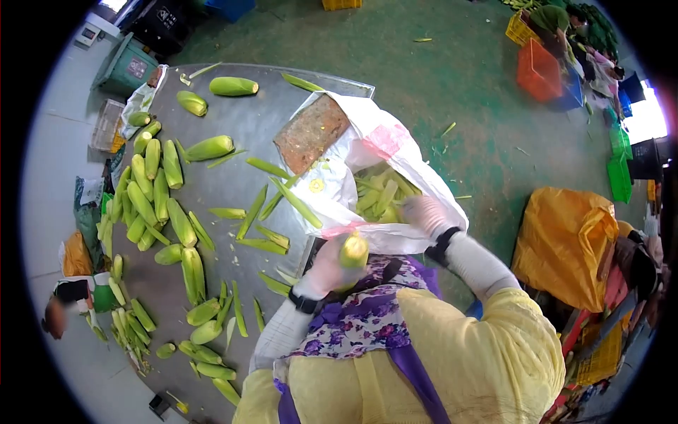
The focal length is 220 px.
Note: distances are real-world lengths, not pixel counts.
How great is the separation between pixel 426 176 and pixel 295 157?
34.0cm

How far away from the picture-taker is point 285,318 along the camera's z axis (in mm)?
376

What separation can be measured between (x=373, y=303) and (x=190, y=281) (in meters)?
0.618

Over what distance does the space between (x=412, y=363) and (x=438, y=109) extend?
1.485 metres

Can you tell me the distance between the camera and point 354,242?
378 millimetres

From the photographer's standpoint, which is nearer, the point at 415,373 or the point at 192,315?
the point at 415,373

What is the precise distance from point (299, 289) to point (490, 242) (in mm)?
1368

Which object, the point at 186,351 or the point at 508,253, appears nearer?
the point at 186,351

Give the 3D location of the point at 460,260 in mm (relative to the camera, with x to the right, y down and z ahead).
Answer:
(247, 99, 418)

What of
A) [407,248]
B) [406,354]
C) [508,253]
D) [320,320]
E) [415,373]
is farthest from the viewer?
[508,253]

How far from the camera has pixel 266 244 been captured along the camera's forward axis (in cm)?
57.5

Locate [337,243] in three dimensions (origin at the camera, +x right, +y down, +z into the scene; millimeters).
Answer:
(-17, 53, 402)

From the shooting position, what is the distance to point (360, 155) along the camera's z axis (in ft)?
2.182

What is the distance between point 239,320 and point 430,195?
28.66 inches

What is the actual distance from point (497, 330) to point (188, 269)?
79.0 cm

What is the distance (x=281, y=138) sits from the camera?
1.746 feet

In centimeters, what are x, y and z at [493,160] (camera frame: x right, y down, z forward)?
(102.5, -38.2, 122.5)

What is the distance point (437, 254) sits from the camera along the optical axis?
0.490 metres

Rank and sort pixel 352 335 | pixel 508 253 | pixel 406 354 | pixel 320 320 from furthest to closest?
pixel 508 253 → pixel 320 320 → pixel 352 335 → pixel 406 354

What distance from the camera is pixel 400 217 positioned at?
85.6 cm

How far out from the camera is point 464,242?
1.376 feet

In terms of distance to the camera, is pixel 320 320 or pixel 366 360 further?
pixel 320 320

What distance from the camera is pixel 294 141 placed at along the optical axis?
20.82 inches
